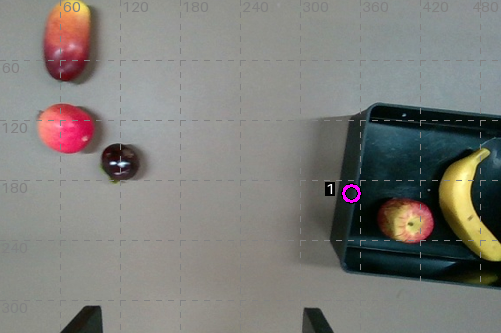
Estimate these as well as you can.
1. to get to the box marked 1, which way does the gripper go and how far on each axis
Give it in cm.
19.3 to the right / 3.9 up / 32.5 forward
